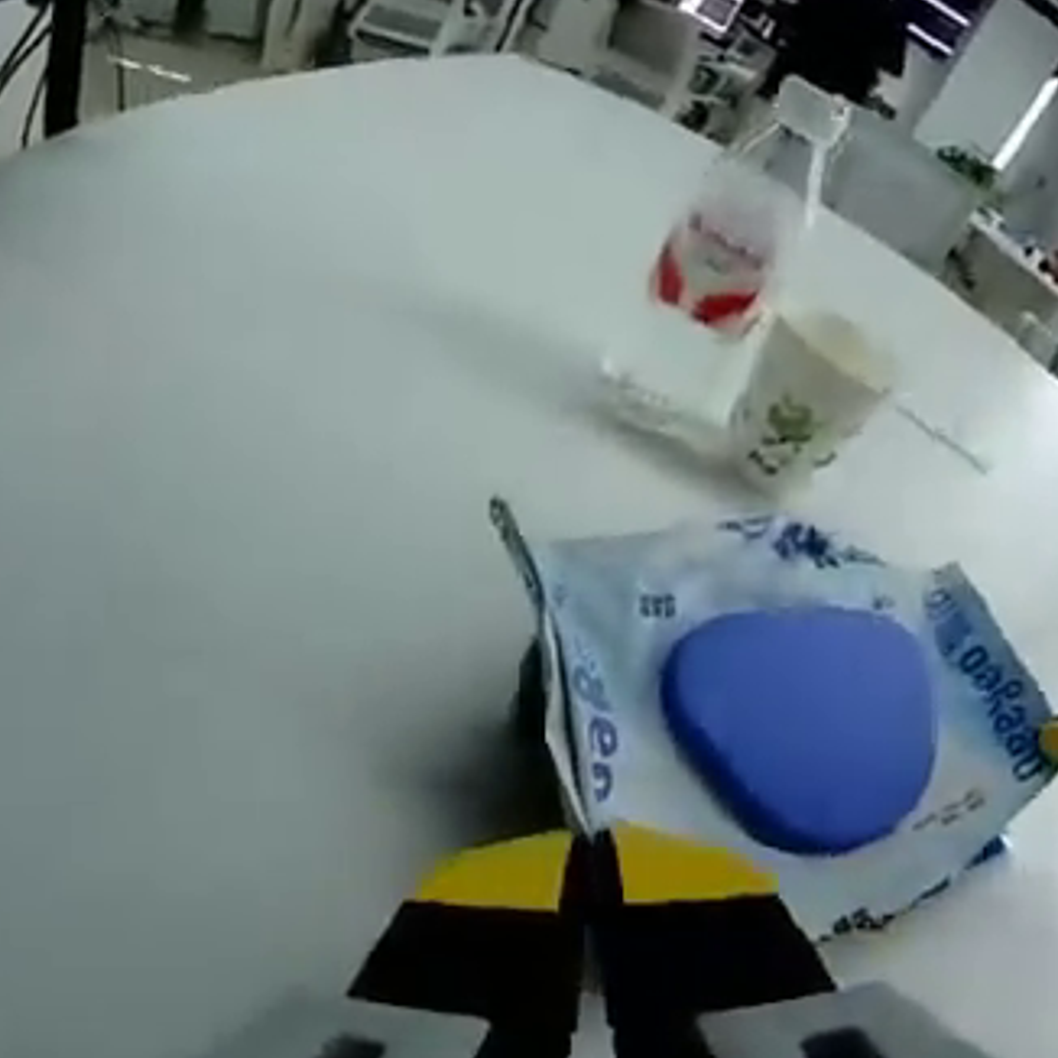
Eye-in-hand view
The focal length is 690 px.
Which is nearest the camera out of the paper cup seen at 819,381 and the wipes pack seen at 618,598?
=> the wipes pack
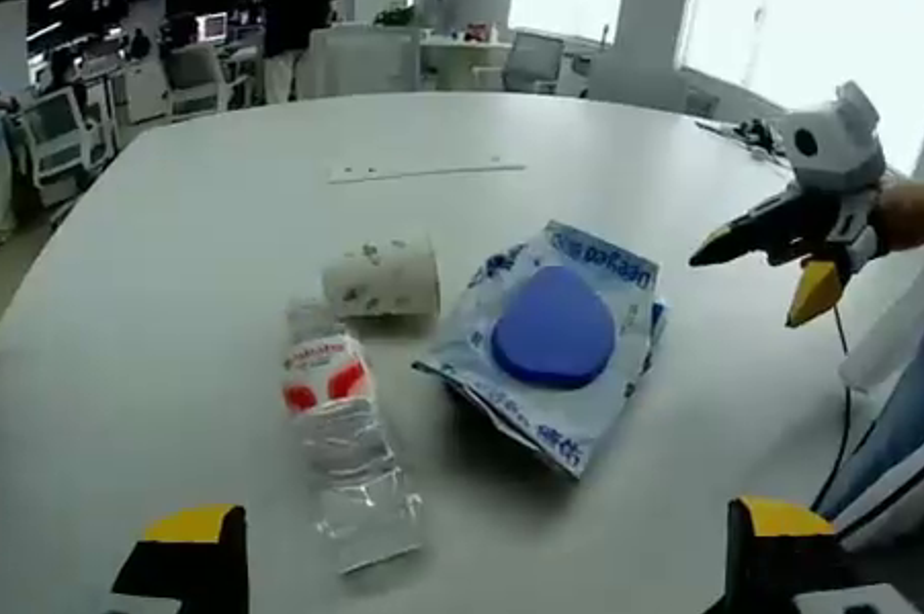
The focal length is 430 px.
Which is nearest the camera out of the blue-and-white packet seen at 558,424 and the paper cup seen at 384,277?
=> the blue-and-white packet
